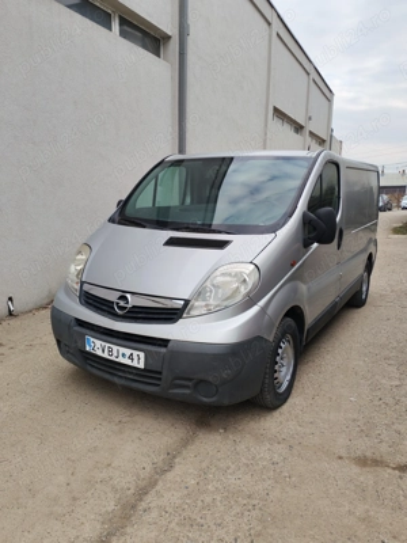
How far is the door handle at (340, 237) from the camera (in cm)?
401.4
